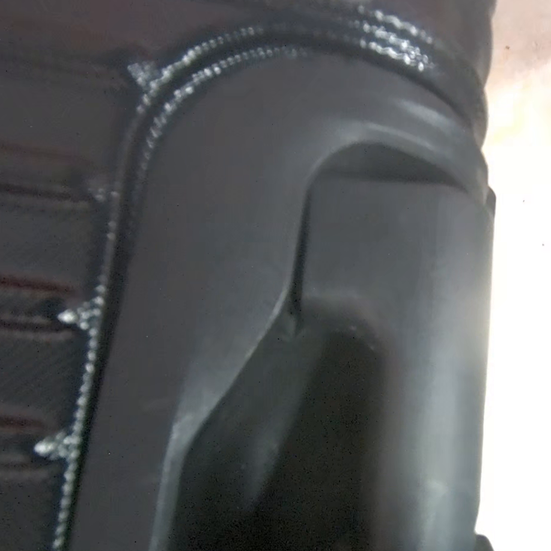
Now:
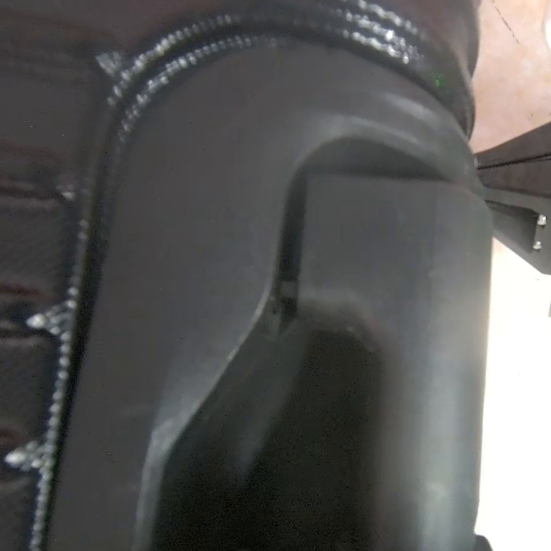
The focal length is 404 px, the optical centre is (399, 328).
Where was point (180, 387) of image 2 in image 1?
moved
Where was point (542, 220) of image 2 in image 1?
hidden
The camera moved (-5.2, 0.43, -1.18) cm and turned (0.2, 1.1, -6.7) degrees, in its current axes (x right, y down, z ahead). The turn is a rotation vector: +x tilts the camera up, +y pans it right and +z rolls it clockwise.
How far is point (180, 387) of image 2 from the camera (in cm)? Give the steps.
Same point in image 1: it moved, so can't triangulate
Depth ≈ 6.2 cm
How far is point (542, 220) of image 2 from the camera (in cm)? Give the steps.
Same point in image 1: hidden, so can't triangulate
Depth ≈ 18.4 cm
